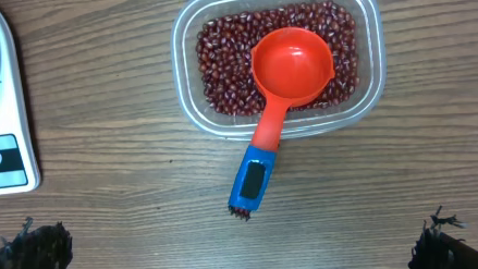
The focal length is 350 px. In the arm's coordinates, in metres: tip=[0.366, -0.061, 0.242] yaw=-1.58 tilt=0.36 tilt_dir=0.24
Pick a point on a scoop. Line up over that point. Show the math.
Scoop: at (293, 58)
Spot straight below the gripper: (267, 145)
Gap right in the image ≈ 0.019 m
Gap up in the image ≈ 0.066 m
Image right, in the arm's axes = (cos(yaw), sin(yaw)) = (cos(-1.58), sin(-1.58)) = (-0.009, -1.000)
Image up, in the arm's axes = (-sin(yaw), cos(yaw)) = (1.000, -0.009)
Move = gap right × image right + gap up × image up = 0.019 × (-0.009, -1.000) + 0.066 × (1.000, -0.009) = (0.066, -0.020) m
New position = tip + move = (0.366, -0.061) + (0.066, -0.020) = (0.432, -0.081) m
Distance to move = √(0.066² + (-0.020)²) = 0.069 m
Already lined up (within 0.02 m)? 0.069 ≥ 0.02, so no
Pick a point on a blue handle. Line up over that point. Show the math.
Blue handle: at (252, 181)
Spot straight below the gripper: (267, 145)
Gap right in the image ≈ -0.010 m
Gap up in the image ≈ -0.025 m
Image right, in the arm's axes = (cos(yaw), sin(yaw)) = (cos(-1.58), sin(-1.58)) = (-0.009, -1.000)
Image up, in the arm's axes = (-sin(yaw), cos(yaw)) = (1.000, -0.009)
Move = gap right × image right + gap up × image up = -0.010 × (-0.009, -1.000) + (-0.025) × (1.000, -0.009) = (-0.025, 0.010) m
New position = tip + move = (0.366, -0.061) + (-0.025, 0.010) = (0.341, -0.051) m
Distance to move = √((-0.025)² + 0.010²) = 0.027 m
Already lined up (within 0.02 m)? 0.027 ≥ 0.02, so no
